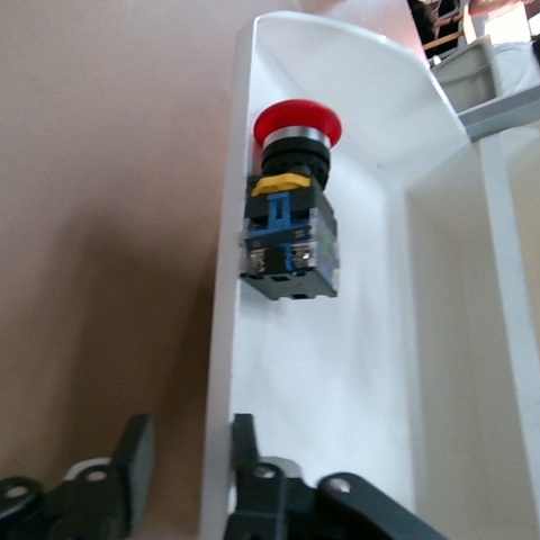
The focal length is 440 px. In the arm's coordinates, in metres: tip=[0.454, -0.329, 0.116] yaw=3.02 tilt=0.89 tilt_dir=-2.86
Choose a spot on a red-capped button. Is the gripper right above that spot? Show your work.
Red-capped button: at (288, 113)
Spot straight below the gripper: (36, 420)
Error right in the image ≈ 0.028 m
Error up in the image ≈ 0.136 m
Image right, in the arm's axes = (cos(yaw), sin(yaw)) = (cos(3.02), sin(3.02)) = (-0.993, 0.121)
Image up, in the arm's axes = (-sin(yaw), cos(yaw)) = (-0.121, -0.993)
Move = error right × image right + error up × image up = 0.028 × (-0.993, 0.121) + 0.136 × (-0.121, -0.993) = (-0.044, -0.132) m
New position = tip + move = (0.454, -0.329) + (-0.044, -0.132) = (0.410, -0.461) m
Distance to move = √((-0.044)² + (-0.132)²) = 0.139 m
Lined up (within 0.02 m)? 0.139 ≥ 0.02, so no
